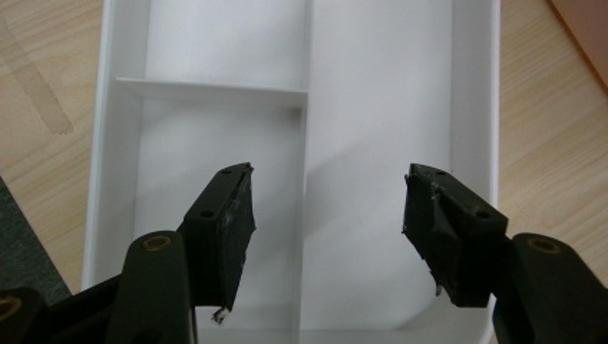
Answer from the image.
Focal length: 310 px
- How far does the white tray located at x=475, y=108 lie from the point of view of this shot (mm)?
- 139 millimeters
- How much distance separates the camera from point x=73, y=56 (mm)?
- 139 millimeters
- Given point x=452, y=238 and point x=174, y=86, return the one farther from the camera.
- point x=174, y=86
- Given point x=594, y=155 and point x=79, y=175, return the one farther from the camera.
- point x=594, y=155
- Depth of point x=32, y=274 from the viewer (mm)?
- 644 millimeters
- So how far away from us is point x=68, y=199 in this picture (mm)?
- 136 millimeters
